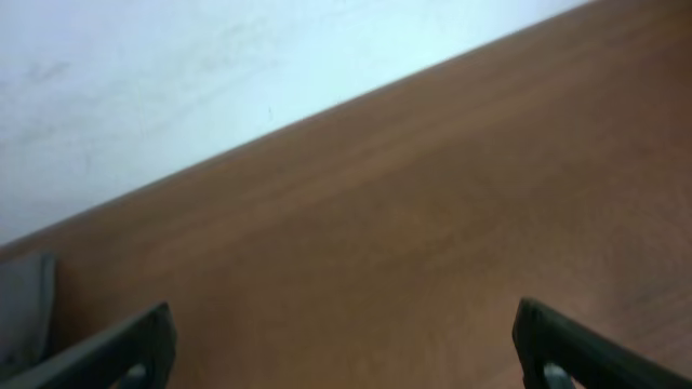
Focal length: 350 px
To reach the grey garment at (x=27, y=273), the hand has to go left.
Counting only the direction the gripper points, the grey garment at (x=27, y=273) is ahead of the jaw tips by 21.0 cm.
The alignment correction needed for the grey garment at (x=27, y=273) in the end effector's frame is 32.4 cm to the left and 15.5 cm down.
